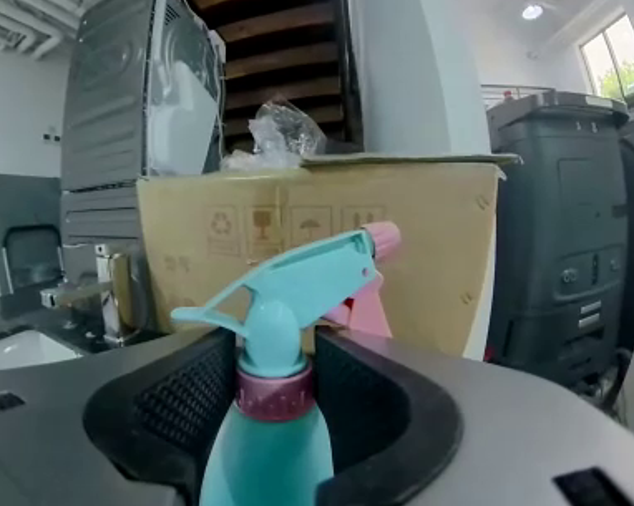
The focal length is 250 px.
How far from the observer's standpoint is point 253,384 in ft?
0.312

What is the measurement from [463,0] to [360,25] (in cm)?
290.9

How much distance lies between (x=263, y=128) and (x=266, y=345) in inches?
17.45

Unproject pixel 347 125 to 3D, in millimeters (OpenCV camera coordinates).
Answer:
(282, -1060, 1929)

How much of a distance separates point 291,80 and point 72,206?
1722mm

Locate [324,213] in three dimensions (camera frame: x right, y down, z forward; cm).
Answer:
(0.9, -4.6, 29.3)

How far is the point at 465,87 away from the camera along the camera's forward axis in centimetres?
44.3

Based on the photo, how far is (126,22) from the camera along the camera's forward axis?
48.4 cm

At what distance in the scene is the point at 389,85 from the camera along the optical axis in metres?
0.880

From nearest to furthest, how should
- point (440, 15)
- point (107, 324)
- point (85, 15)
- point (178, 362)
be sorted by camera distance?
point (178, 362) → point (107, 324) → point (440, 15) → point (85, 15)

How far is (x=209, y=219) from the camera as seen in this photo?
32.2 centimetres

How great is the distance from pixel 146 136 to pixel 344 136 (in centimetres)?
179.6

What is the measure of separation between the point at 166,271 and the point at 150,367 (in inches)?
14.39

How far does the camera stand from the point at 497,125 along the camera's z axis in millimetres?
602

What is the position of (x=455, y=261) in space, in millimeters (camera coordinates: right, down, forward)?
(171, 15, 299)

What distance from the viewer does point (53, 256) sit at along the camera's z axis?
1.379 metres

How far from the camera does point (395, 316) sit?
1.086 feet

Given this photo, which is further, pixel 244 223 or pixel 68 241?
pixel 68 241

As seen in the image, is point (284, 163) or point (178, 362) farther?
point (284, 163)

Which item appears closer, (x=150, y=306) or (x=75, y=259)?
(x=150, y=306)

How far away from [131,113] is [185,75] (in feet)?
0.847

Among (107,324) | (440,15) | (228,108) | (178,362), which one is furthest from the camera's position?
(228,108)

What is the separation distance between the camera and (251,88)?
1687 millimetres
